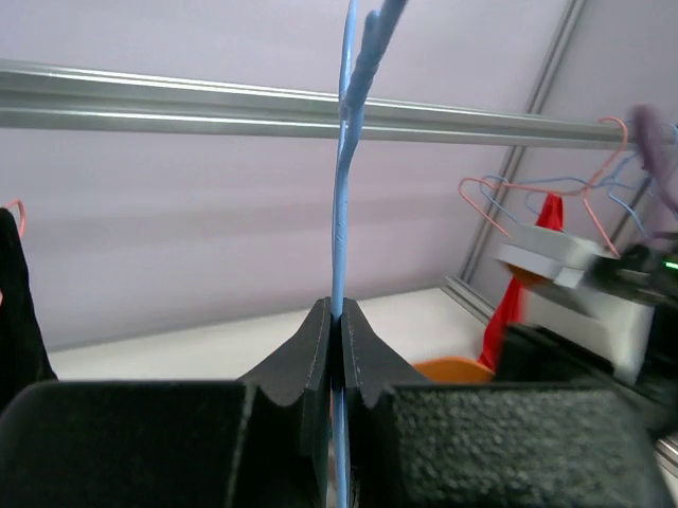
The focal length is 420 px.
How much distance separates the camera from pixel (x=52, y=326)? 68.2 centimetres.
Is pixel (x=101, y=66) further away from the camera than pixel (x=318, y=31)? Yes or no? No.
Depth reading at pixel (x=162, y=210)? 66.9 centimetres.
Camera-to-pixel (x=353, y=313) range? 12.6 centimetres.
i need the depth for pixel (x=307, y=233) 83.3 centimetres.
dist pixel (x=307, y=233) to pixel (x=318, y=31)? 36.0 centimetres.
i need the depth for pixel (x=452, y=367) 60.7 centimetres.
